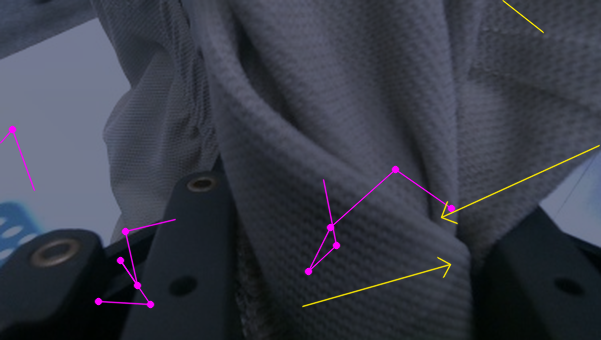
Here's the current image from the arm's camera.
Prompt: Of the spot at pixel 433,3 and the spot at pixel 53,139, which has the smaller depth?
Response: The spot at pixel 433,3 is closer.

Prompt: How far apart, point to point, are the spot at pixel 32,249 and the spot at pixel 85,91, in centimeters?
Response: I get 32.2 cm.

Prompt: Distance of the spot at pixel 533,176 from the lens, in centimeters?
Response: It's about 5.9 cm away.

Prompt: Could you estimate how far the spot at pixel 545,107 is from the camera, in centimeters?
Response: I'd estimate 6.0 cm.

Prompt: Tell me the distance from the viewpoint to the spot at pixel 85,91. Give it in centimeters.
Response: Looks like 33.0 cm.

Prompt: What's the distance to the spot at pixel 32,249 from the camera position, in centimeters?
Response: It's 6.3 cm away.

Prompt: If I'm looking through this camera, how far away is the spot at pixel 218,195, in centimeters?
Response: Its depth is about 7.4 cm.

